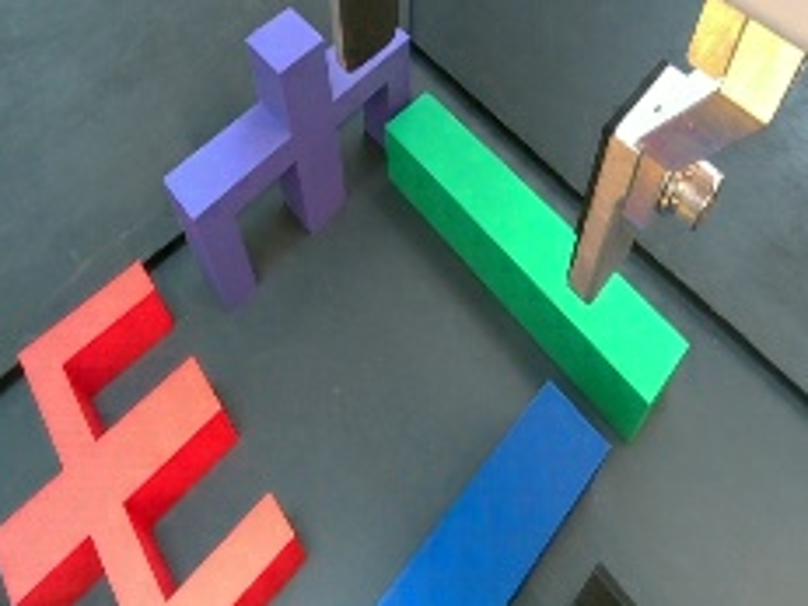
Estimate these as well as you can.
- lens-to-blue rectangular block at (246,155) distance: 30 cm
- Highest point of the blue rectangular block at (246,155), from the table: 7 cm
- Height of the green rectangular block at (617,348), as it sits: 4 cm
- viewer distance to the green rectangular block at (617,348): 28 cm
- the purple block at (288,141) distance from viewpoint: 30 cm
